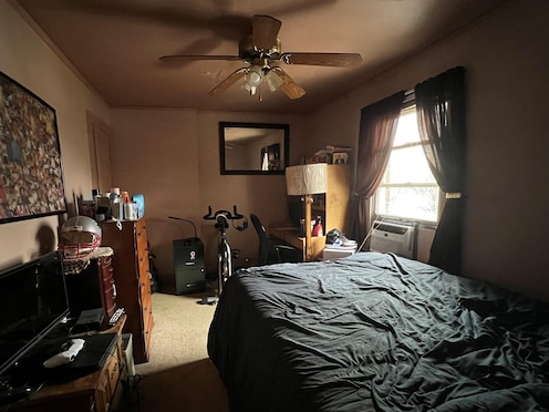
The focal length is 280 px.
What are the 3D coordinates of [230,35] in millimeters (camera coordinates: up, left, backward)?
(1199, 328, -2051)

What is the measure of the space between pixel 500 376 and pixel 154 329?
2545mm

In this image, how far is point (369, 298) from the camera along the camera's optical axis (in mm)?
1624

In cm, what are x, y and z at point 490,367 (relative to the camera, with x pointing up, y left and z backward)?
(-57, -75, -100)

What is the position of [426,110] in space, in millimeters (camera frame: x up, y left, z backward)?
(752, -1198, -2399)

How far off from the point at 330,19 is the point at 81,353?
239 centimetres

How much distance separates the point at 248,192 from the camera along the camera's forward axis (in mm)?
4307

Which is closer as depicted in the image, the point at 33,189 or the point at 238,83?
the point at 33,189

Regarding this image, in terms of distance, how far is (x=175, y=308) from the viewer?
2.99m

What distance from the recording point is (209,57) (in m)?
1.81

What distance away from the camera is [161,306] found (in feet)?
9.96

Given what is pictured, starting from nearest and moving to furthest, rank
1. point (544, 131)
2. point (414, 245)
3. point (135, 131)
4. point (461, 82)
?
point (544, 131)
point (461, 82)
point (414, 245)
point (135, 131)

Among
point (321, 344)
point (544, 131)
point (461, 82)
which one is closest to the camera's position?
point (321, 344)

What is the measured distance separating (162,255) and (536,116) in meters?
3.96

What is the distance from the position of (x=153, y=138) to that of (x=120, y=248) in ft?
7.40

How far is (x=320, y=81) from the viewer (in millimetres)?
3111

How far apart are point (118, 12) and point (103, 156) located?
1.90 meters

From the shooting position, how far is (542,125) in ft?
5.80

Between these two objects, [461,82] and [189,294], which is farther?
[189,294]

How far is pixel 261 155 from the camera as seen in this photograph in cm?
441

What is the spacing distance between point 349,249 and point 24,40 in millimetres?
3077

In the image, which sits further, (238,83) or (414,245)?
(238,83)

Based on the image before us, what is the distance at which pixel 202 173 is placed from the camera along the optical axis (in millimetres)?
4085
